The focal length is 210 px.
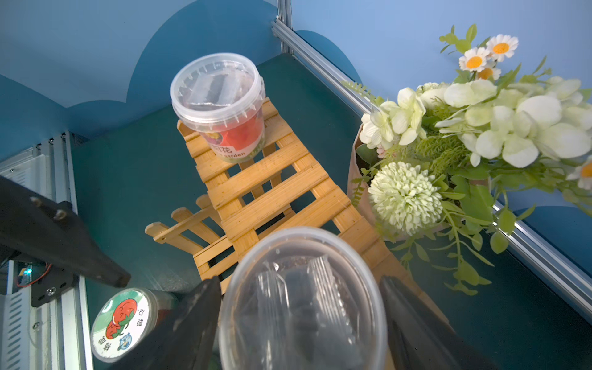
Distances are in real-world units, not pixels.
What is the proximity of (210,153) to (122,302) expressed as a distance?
0.950ft

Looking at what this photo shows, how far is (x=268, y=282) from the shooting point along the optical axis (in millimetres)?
90

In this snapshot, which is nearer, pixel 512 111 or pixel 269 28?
pixel 512 111

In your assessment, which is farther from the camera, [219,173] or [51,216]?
[219,173]

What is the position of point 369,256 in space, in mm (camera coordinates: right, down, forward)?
(56, 59, 158)

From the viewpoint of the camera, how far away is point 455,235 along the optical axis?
171mm

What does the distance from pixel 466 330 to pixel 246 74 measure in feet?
1.658

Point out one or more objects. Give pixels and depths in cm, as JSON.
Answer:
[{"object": "red-labelled tub", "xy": [224, 105], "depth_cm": 14.9}]

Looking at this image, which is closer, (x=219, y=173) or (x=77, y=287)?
(x=219, y=173)

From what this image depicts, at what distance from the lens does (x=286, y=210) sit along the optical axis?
0.186 meters

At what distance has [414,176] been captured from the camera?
0.609ft

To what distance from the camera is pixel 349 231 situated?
165mm

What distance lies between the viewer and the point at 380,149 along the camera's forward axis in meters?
0.227

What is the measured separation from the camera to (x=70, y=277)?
1.318ft

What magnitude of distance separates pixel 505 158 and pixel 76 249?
0.288 metres

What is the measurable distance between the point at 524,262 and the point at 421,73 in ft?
1.238

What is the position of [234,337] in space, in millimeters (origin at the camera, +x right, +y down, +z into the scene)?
(-24, 60, 81)

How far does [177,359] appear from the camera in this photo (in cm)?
6.9
